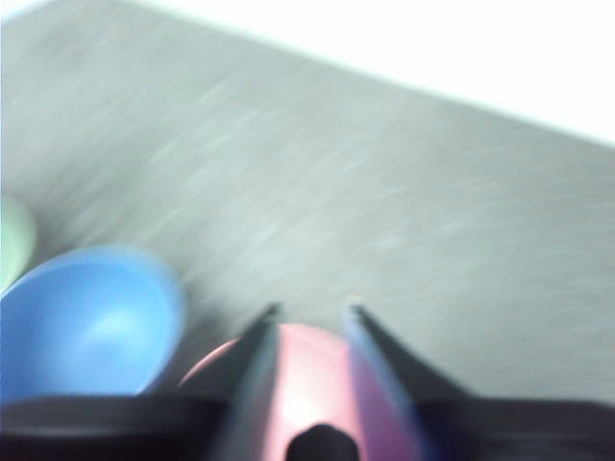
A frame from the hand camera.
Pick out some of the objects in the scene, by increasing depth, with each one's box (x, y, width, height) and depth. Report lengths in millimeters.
1. pink bowl: [182, 324, 184, 137]; 362 mm
2. blue bowl: [0, 247, 184, 157]; 393 mm
3. green bowl: [0, 194, 37, 98]; 433 mm

